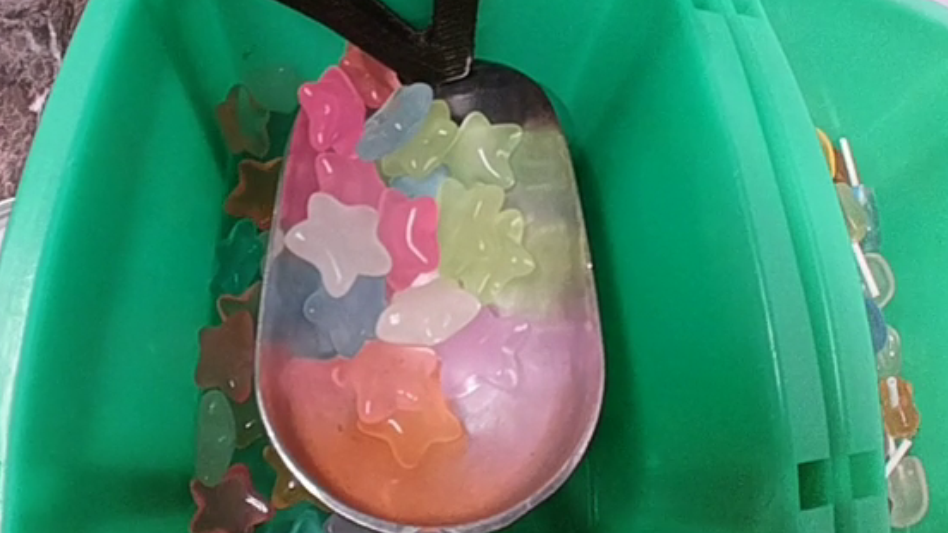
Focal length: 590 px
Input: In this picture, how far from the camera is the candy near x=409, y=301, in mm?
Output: It's about 108 millimeters away.
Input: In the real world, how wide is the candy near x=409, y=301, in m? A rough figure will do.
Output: Looks like 0.01 meters.
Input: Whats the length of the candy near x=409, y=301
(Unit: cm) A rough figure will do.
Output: I'd put the candy near x=409, y=301 at 2 centimeters.
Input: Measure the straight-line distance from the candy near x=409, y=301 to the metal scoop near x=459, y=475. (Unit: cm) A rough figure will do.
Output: Looks like 3 centimeters.
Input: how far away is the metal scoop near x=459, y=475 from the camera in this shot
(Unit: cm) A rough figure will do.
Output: That's 9 centimeters.
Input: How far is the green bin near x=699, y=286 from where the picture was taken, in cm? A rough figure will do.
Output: I'd say 9 centimeters.
